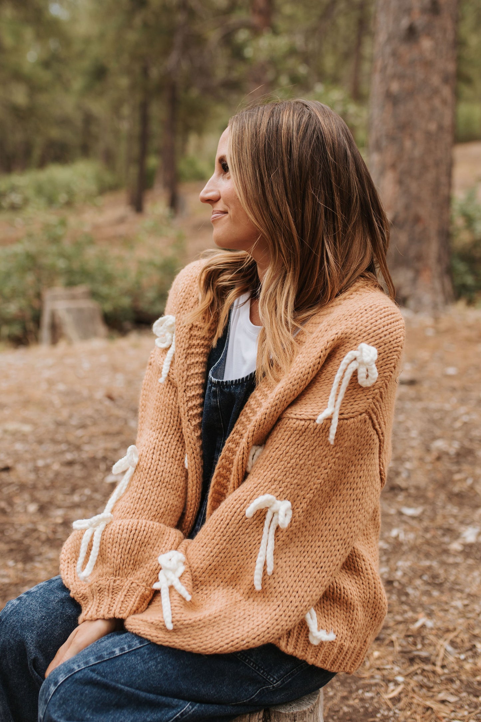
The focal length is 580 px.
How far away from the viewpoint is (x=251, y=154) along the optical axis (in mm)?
1490

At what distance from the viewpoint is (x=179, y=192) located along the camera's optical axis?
56.6 ft

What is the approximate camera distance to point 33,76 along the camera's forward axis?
13.8 m

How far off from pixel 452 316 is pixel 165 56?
9.27m

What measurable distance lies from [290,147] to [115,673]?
1294mm

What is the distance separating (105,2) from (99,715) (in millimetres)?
12988

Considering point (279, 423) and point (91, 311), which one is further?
point (91, 311)

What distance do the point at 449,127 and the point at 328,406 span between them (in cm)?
467

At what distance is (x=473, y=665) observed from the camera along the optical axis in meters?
2.04

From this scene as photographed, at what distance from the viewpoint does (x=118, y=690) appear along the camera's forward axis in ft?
4.05

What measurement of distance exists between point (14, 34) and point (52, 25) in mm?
753

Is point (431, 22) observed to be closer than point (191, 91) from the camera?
Yes

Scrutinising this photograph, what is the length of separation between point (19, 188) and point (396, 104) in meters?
4.41

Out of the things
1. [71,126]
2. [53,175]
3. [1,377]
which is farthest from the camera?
[71,126]

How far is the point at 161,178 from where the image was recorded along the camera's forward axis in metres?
18.8

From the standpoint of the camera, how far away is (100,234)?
13.4 meters

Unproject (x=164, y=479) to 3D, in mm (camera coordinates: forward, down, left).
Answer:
(1598, 326, 209)

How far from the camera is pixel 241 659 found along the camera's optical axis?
1.32 metres

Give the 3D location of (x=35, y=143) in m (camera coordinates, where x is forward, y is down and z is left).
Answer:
(24.36, -9.14, 8.59)

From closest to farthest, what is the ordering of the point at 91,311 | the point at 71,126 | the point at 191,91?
the point at 91,311 < the point at 191,91 < the point at 71,126

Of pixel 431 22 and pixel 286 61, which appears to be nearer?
pixel 431 22

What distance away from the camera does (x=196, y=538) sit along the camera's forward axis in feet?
4.79

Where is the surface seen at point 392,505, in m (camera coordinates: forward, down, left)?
(3.00, 0.75, -0.79)
